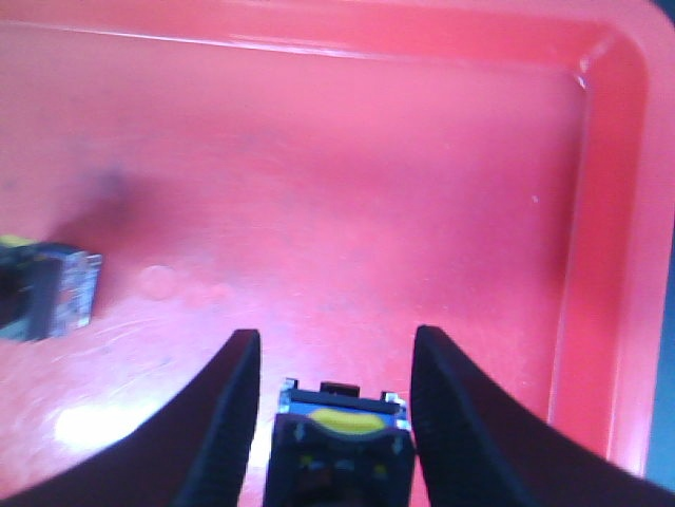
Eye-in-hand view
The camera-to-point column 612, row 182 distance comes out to 197 mm.
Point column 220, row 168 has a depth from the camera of 229 mm.
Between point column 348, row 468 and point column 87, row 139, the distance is 197 mm.
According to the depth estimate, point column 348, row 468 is 98 mm from the camera.
